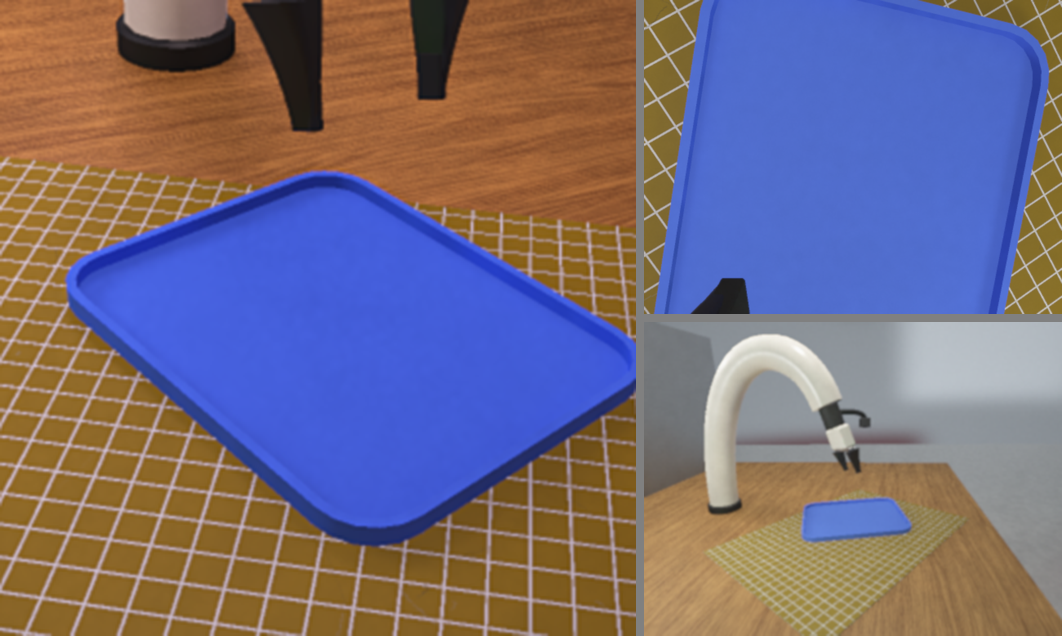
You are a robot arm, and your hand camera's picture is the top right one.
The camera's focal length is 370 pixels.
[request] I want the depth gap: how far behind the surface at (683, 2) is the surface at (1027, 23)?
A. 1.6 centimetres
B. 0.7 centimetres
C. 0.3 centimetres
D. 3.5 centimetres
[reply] D.
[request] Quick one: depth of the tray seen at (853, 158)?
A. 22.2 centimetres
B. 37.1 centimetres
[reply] A.
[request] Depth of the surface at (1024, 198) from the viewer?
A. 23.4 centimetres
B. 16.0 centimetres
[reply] A.
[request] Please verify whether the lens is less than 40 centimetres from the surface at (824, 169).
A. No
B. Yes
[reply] B.
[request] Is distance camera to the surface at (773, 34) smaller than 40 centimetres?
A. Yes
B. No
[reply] A.
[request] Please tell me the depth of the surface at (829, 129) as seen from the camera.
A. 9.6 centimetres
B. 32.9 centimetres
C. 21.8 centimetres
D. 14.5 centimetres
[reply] C.
